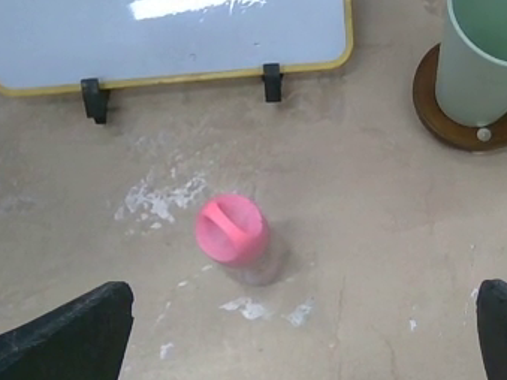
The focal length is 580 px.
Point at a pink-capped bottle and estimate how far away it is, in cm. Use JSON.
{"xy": [232, 232], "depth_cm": 33.5}
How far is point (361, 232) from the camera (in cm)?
47.0
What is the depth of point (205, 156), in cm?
48.7
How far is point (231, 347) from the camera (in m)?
0.447
